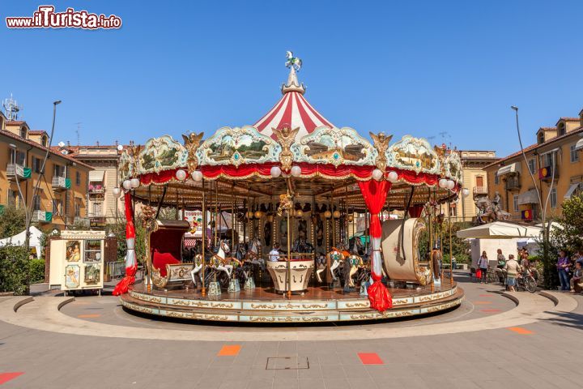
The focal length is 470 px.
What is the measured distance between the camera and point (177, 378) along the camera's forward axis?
6.97 m

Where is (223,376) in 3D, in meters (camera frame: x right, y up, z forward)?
(-1.03, -2.76, 7.07)

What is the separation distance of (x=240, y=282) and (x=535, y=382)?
10.5m

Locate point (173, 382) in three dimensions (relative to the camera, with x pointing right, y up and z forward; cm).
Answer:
(-171, -273, 675)

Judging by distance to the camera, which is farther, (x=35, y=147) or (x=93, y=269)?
(x=35, y=147)

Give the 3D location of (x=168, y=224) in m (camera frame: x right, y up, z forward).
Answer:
(-4.21, -1.01, 15.96)

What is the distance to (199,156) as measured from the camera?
11.9 metres

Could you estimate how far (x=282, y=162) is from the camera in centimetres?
1142

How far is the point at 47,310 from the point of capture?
546 inches

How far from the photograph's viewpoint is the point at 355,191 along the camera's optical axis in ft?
60.4

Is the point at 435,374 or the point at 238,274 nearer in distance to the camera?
the point at 435,374

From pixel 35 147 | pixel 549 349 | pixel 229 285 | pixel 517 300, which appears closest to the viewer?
pixel 549 349

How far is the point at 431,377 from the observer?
6.93 metres

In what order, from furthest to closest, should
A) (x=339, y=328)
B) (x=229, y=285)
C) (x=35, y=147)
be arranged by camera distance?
(x=35, y=147) > (x=229, y=285) > (x=339, y=328)

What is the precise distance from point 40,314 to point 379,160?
10.3 meters

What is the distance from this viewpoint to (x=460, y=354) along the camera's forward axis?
27.2 feet

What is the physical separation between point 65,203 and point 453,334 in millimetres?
42188

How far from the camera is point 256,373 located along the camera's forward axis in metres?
7.23

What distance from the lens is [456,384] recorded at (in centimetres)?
659

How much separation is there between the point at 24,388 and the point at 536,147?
42.8 m

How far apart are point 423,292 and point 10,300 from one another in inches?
515

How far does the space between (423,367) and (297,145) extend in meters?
5.99

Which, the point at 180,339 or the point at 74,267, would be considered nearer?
the point at 180,339
